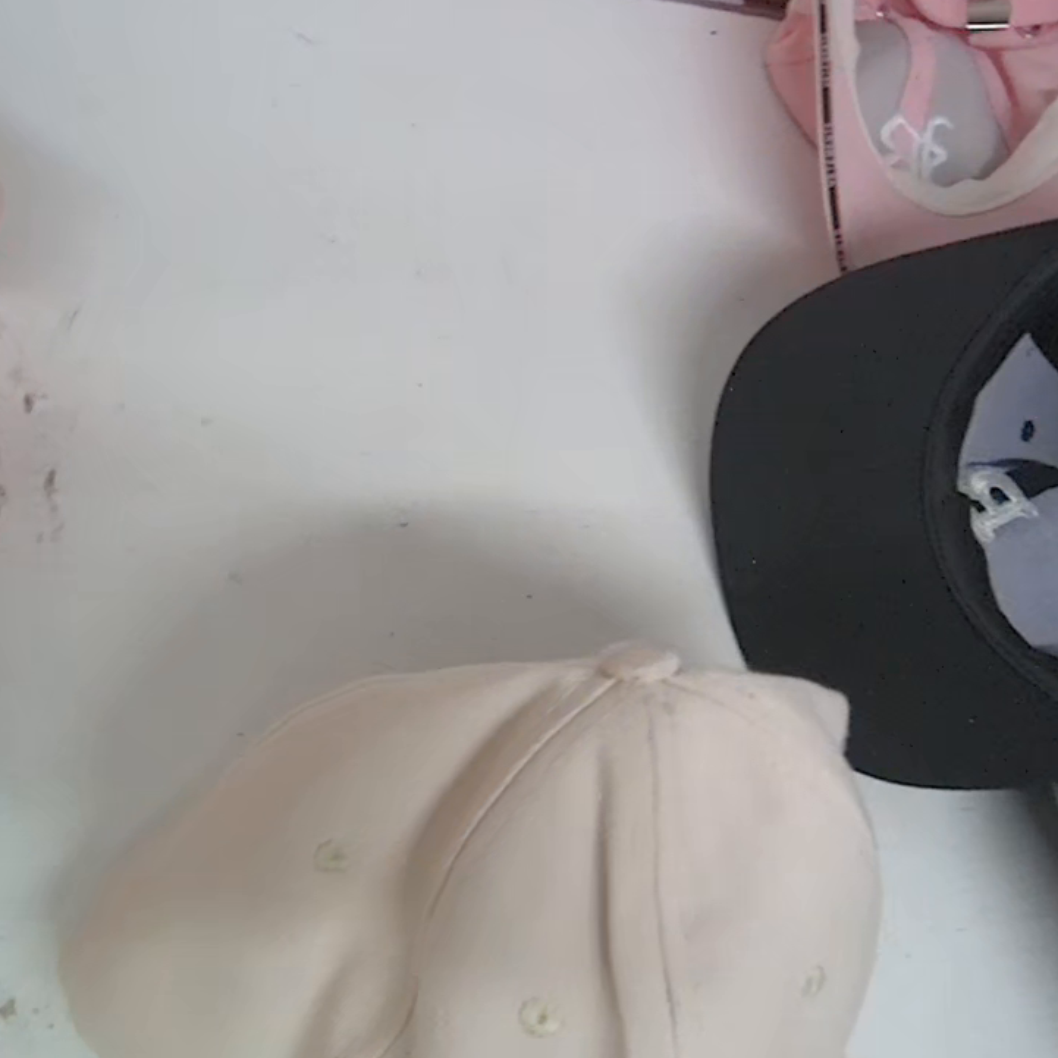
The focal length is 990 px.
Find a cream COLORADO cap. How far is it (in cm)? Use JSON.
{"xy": [512, 888], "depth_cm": 20.2}
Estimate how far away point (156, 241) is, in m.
0.353
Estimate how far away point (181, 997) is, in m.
0.224
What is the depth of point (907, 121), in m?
0.481
